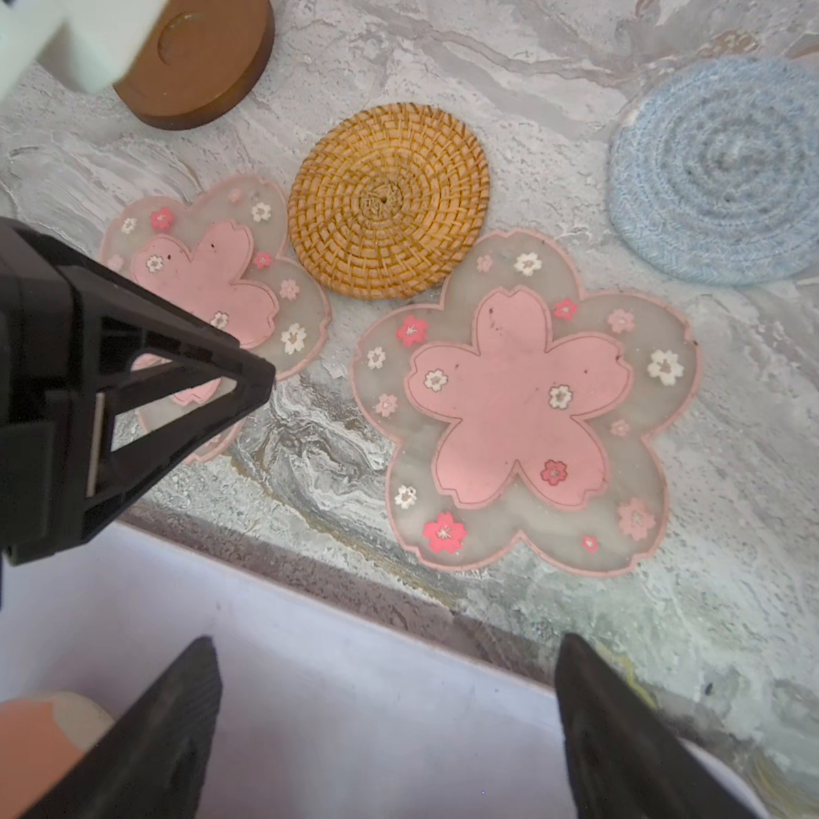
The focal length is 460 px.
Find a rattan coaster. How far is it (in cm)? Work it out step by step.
Pixel: (390, 185)
Opposite edges: (289, 200), (487, 200)
Span in pixels = 487 − 289 = 198 px
Physical span ≈ 10.7 cm
Distance = focal length × physical span ÷ span in pixels = 460 × 10.7 ÷ 198 = 24.9 cm
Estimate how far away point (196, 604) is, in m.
0.223
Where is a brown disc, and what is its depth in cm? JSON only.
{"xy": [204, 55], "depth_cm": 28.3}
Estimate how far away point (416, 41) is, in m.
0.264
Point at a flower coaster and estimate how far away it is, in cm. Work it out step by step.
Pixel: (523, 382)
Opposite edges: (356, 394), (685, 408)
Span in pixels = √((685 − 356)² + (408 − 394)²) = 329 px
Physical span ≈ 14.6 cm
Distance = focal length × physical span ÷ span in pixels = 460 × 14.6 ÷ 329 = 20.4 cm
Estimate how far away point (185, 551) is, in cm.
21.6
